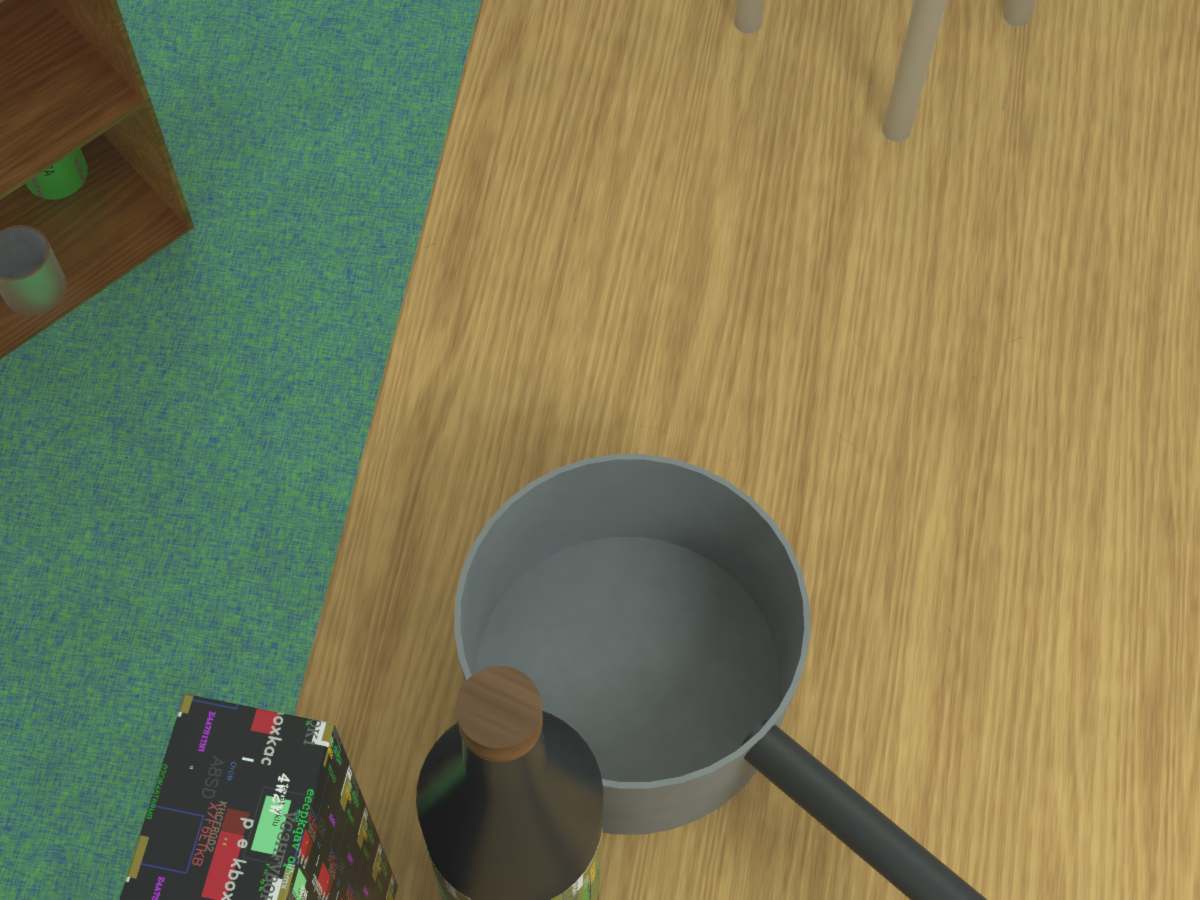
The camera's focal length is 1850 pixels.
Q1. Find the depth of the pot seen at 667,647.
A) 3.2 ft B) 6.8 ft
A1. A

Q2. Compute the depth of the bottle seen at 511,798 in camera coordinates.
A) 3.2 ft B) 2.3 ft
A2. B

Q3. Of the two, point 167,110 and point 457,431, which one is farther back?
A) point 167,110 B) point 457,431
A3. A

